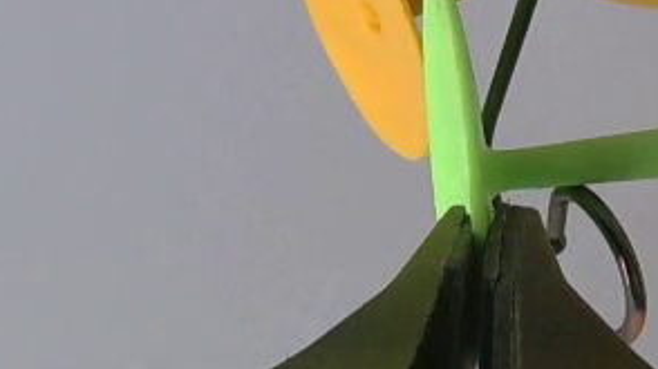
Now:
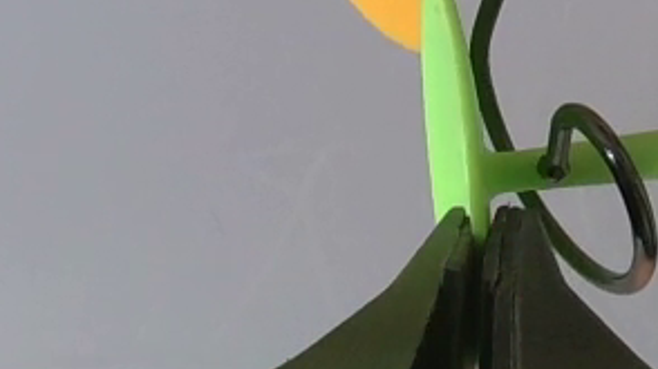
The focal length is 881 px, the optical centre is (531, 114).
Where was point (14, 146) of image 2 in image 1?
[32, 293]
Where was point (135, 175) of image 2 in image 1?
[149, 315]
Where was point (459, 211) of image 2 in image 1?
on the gripper
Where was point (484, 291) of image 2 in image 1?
on the gripper
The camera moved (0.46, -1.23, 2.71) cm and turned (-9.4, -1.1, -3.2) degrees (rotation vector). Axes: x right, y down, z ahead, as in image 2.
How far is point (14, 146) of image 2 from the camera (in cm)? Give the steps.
Same point in image 1: (32, 293)
Lens distortion: small
Corrected for the turn = (32, 293) rotated by (9.4, 1.1, 3.2) degrees = (57, 118)
Shift in x = 57 - 14 = 43 px
Pixels from centre = 57 - 531 = -474 px
Depth = (focal length * move right - pixels from centre * move ahead) / shift = (881 * 0.46 - (-474) * 2.71) / 43 = (405.26 - (-1284.54)) / 43 = 1689.8 / 43 = 39.3 cm
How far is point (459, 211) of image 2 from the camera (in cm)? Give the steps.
Same point in image 1: it moves with the camera, so can't triangulate
Depth by eye ~ 13.8 cm
